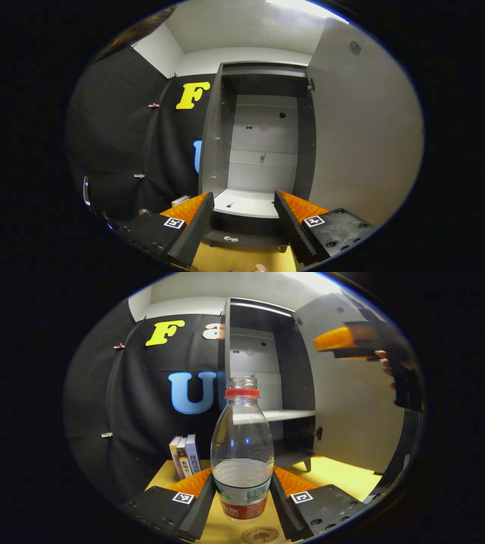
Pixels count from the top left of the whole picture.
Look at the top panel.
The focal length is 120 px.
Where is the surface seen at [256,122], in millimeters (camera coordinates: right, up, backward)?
(67, 100, -629)

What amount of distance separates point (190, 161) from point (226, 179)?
13.52 inches

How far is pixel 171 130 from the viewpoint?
0.824 metres

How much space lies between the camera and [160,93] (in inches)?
36.19

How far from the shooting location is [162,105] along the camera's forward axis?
887 millimetres

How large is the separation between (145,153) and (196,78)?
35.61 inches

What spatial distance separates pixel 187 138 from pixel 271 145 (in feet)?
1.865

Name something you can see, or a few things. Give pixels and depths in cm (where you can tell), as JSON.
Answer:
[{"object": "open cabinet", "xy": [261, 150], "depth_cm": 59.4}, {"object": "door", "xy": [359, 132]}]

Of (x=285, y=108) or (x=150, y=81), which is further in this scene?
(x=150, y=81)

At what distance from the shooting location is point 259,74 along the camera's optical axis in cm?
41.5

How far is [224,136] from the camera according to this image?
0.519m

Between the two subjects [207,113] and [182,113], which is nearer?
[207,113]

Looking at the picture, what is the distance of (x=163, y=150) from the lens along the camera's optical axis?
79.0 centimetres

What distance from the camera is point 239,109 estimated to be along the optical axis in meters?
0.659

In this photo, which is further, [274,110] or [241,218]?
[274,110]

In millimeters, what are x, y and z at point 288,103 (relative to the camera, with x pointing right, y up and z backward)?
(252, 221, -619)

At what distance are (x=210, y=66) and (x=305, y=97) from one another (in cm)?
108.1

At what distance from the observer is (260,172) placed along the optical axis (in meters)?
0.574
